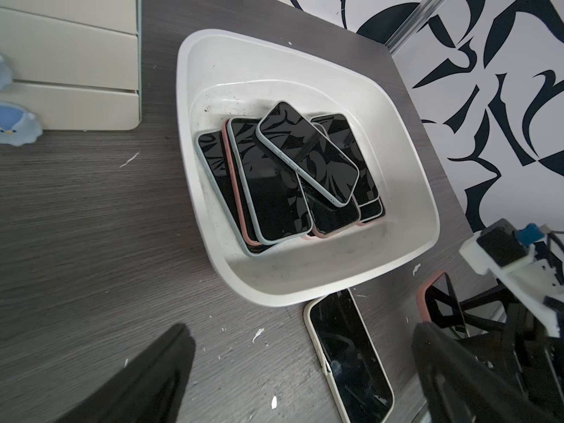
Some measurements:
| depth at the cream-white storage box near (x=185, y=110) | 0.207 metres |
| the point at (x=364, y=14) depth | 0.597 metres |
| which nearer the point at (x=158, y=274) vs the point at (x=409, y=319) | the point at (x=158, y=274) |
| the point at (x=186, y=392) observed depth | 0.211 metres |
